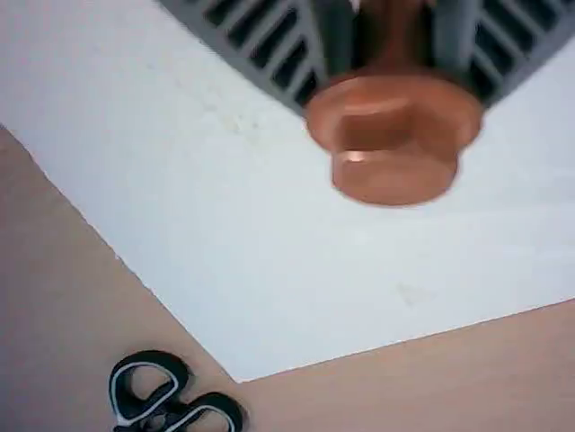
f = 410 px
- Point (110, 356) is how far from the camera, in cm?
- 23.8 centimetres.
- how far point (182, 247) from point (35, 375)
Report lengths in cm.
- 10.7 centimetres.
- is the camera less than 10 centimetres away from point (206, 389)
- No.
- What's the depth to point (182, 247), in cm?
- 27.6 centimetres.
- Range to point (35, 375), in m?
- 0.221 metres.
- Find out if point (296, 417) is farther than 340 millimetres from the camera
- No.
